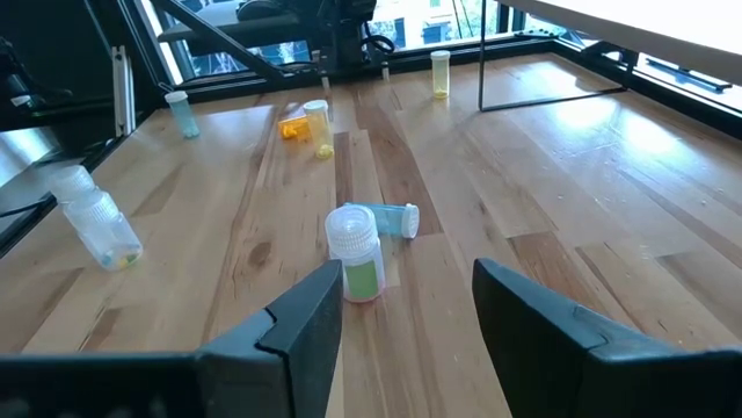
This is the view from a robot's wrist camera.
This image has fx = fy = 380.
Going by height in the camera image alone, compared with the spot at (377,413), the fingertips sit higher.
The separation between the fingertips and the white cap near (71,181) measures 362 millimetres.
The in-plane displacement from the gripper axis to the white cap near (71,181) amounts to 284 millimetres left and 37 millimetres down.
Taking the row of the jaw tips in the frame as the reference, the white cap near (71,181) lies above it.
